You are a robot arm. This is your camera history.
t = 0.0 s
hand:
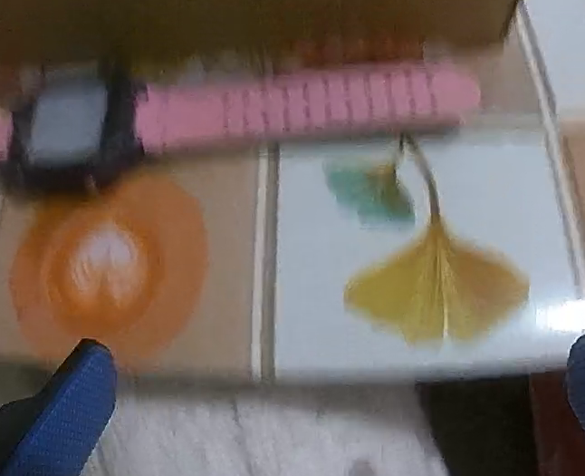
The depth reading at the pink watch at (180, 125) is 16.3 cm.
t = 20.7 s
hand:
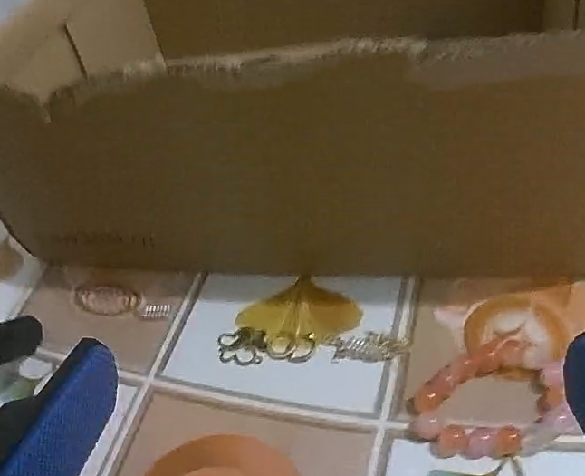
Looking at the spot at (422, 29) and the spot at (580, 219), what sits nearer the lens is the spot at (580, 219).
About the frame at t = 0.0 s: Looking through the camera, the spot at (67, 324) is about 15.0 cm away.
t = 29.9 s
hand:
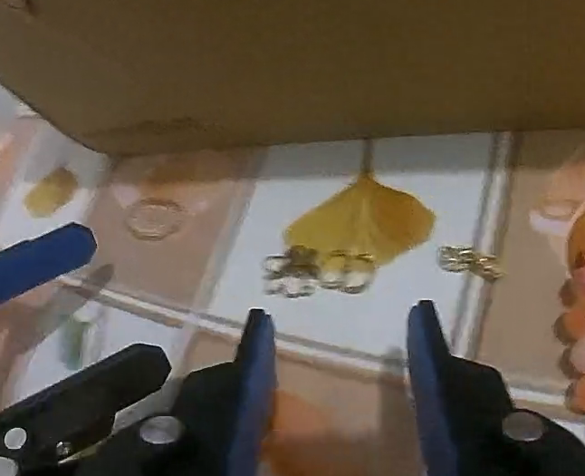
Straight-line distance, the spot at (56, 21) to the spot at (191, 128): 7.1 cm.
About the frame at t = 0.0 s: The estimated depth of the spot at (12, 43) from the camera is 17.6 cm.
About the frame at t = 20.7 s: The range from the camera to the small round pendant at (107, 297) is 25.9 cm.
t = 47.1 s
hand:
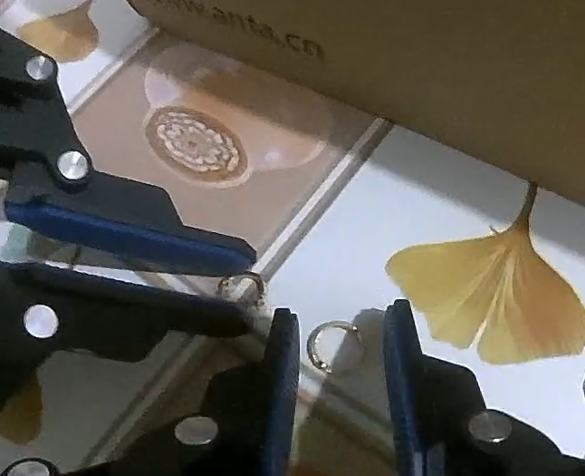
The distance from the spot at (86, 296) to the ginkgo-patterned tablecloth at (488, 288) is 9.2 cm.
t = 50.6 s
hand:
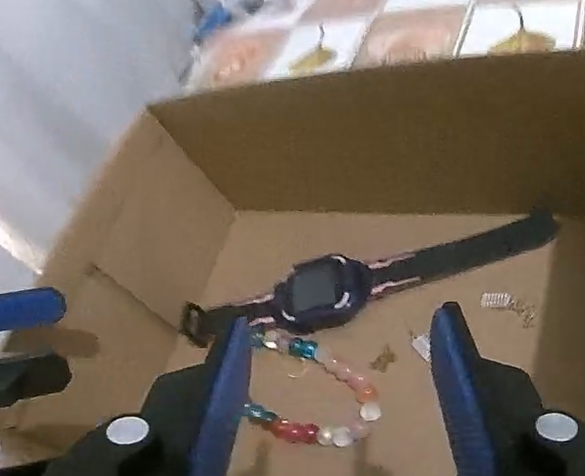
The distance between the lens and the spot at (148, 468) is 7.8 cm.
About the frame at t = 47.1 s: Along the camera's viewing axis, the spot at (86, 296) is 11.1 cm out.
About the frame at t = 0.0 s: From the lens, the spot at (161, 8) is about 16.4 cm away.
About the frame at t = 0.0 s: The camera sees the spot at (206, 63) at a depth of 18.3 cm.
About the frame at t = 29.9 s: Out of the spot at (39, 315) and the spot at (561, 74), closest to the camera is the spot at (561, 74).
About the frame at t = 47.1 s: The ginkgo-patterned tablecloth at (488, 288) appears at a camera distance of 12.8 cm.
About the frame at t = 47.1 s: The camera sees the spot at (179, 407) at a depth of 13.0 cm.
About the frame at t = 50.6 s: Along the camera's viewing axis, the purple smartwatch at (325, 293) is 30.5 cm out.
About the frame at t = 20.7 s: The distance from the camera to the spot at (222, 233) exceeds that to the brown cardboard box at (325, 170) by 3.4 cm.
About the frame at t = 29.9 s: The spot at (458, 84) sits 14.8 cm from the camera.
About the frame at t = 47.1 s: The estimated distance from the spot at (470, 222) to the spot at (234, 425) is 8.4 cm.
